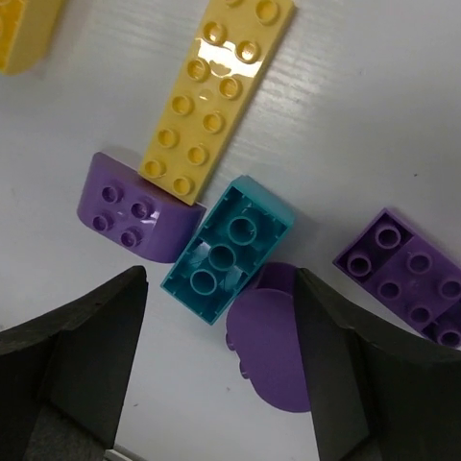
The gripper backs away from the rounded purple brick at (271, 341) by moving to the left.
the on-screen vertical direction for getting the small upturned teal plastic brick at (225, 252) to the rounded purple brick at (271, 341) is down
